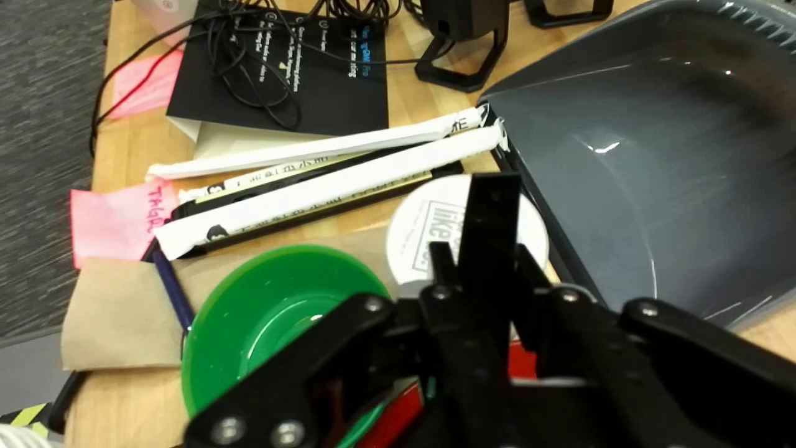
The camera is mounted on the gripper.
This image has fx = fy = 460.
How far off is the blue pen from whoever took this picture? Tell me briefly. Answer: I'd estimate 310 millimeters.
